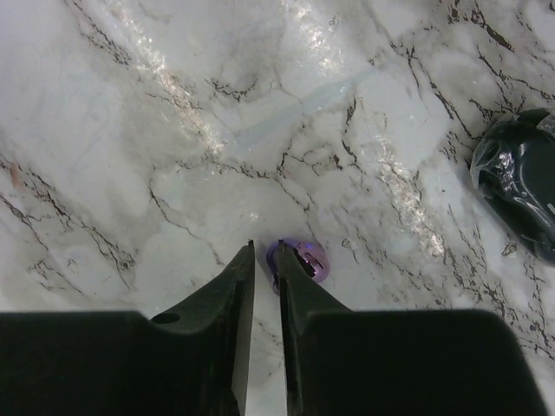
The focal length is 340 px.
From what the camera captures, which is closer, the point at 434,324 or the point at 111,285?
the point at 434,324

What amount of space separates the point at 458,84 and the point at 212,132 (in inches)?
3.94

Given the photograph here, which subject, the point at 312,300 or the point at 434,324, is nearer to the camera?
the point at 434,324

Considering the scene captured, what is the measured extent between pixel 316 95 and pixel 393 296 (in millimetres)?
97

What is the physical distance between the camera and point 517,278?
14.9 centimetres

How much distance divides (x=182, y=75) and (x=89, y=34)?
43 mm

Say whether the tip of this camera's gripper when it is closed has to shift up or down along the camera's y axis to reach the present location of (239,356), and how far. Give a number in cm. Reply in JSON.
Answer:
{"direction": "down", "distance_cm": 2.2}

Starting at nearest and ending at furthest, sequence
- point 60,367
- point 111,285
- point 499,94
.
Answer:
point 60,367 < point 499,94 < point 111,285

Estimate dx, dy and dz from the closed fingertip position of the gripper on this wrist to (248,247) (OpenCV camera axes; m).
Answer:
(-0.008, -0.003, -0.001)

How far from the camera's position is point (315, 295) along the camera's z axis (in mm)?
92

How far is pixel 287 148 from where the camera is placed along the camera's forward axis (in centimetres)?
14.4

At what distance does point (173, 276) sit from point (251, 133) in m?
0.080

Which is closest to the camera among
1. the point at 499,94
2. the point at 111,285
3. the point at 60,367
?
the point at 60,367

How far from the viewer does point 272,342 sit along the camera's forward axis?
0.565ft

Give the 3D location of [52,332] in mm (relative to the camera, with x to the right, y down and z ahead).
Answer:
(-22, 12, 33)

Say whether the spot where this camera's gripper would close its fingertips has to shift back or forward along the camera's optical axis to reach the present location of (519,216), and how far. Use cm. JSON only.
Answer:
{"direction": "back", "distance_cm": 2.7}

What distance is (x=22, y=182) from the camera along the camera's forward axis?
0.163 m

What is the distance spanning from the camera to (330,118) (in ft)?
0.456

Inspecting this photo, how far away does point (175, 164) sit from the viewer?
15.2 cm

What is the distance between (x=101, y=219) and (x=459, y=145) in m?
0.164

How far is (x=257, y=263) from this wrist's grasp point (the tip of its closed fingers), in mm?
14

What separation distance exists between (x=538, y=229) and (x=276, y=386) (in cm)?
14.2

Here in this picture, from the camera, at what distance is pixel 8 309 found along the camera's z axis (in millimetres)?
186

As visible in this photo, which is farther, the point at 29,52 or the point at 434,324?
the point at 29,52

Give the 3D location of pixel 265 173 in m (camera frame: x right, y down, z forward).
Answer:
(-0.006, -0.016, 0.148)

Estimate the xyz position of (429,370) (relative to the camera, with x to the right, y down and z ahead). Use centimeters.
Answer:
(1.3, 1.4, 3.0)

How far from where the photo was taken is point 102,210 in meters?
0.162
